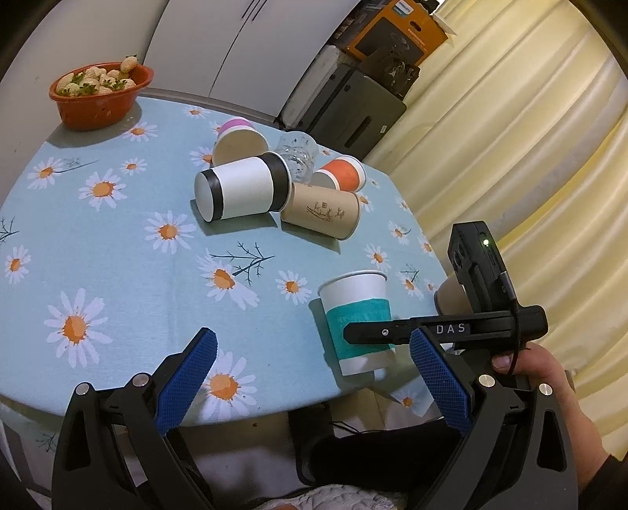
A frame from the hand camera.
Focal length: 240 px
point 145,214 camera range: 20.3cm
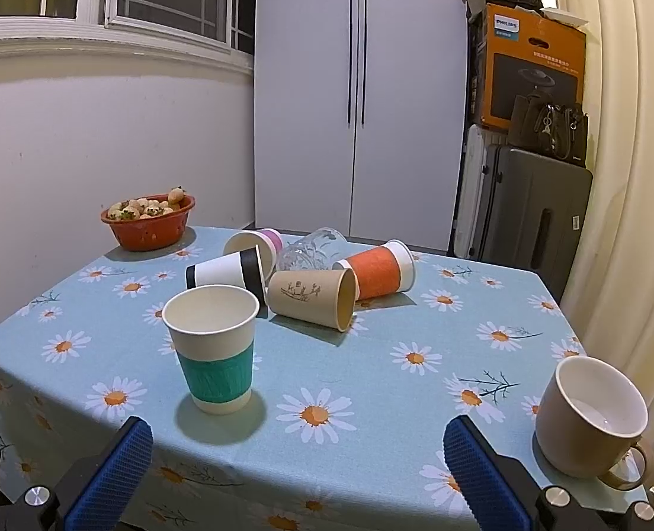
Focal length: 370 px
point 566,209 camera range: 107.4cm
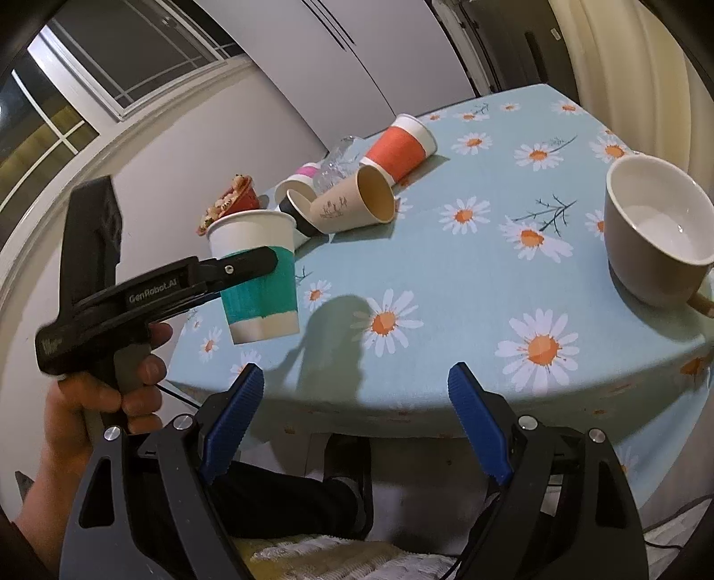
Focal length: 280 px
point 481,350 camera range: 17.5cm
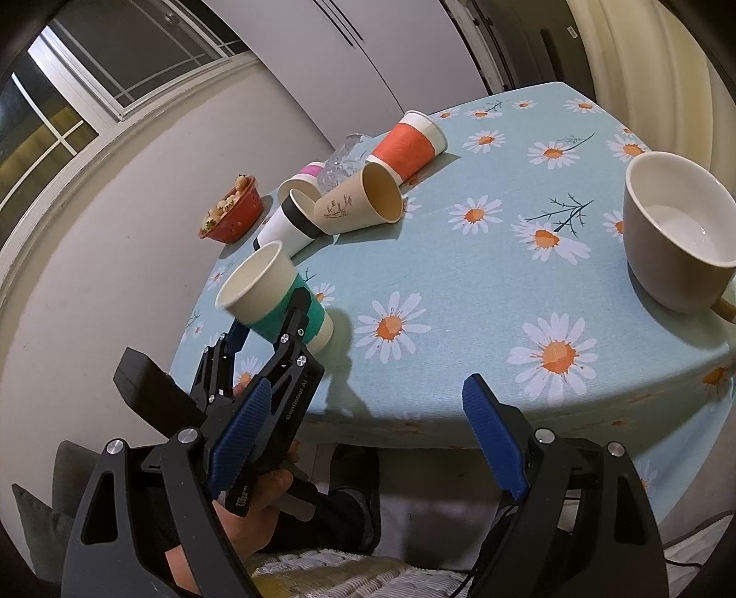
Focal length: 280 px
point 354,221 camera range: 29.4cm
